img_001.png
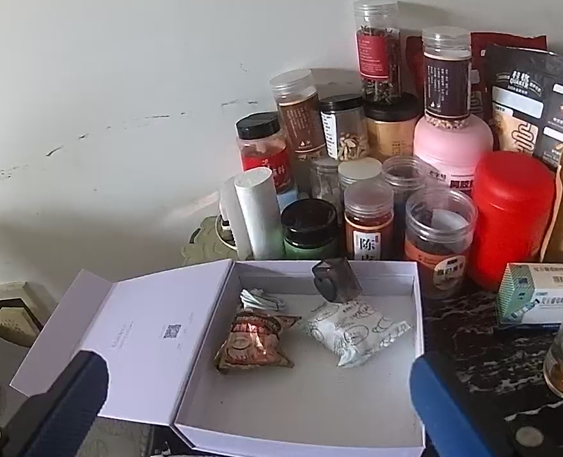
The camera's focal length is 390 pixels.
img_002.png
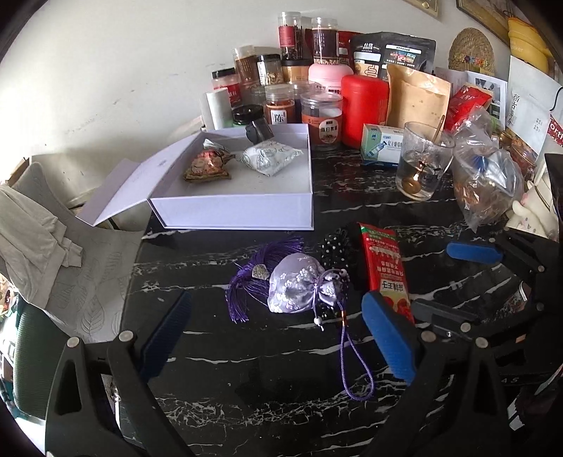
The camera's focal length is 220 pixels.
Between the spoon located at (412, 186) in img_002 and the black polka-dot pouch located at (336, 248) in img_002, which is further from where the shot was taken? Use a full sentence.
Measured from the camera, the farther of the black polka-dot pouch located at (336, 248) in img_002 and the spoon located at (412, 186) in img_002 is the spoon.
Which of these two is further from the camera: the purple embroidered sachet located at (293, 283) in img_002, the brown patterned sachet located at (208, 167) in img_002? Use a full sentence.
Comparing the brown patterned sachet located at (208, 167) in img_002 and the purple embroidered sachet located at (293, 283) in img_002, the more distant object is the brown patterned sachet.
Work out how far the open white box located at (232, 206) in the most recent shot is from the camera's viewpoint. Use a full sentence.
The camera sees the open white box located at (232, 206) in the most recent shot at a depth of 26.4 centimetres.
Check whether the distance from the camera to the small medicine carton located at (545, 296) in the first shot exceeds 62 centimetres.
no
